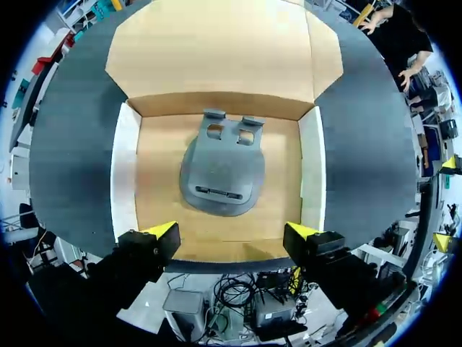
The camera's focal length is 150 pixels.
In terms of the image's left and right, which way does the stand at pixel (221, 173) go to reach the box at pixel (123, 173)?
left
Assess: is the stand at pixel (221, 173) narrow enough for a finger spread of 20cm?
yes
